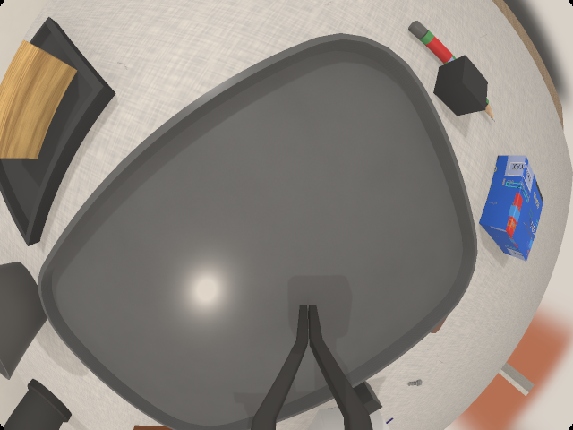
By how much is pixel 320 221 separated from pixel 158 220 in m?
0.085

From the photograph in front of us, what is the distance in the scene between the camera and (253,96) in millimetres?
98

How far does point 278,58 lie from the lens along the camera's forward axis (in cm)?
8.4

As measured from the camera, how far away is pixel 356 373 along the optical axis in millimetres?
135

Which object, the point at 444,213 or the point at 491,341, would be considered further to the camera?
the point at 491,341

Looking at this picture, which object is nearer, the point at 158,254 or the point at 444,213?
the point at 158,254

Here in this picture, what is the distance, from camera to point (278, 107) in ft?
0.329

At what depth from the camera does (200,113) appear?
3.57 inches

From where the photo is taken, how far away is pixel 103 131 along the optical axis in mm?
90

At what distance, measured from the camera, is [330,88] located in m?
0.102

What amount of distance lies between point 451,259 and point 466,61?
0.144 meters

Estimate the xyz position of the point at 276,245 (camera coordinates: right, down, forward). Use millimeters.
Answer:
(-5, 15, 112)

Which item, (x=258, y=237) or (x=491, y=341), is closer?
(x=258, y=237)

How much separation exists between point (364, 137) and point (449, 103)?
0.082 meters

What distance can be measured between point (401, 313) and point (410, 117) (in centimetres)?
13.3

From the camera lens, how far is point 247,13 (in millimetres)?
90

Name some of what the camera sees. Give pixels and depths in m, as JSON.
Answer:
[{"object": "cube", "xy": [461, 87], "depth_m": 0.090}, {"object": "marker", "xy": [438, 50], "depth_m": 0.100}, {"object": "box", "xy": [513, 206], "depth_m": 0.107}, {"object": "tray", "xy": [267, 237], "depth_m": 0.111}]

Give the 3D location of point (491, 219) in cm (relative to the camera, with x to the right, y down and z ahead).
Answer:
(16.8, 0.3, 12.5)
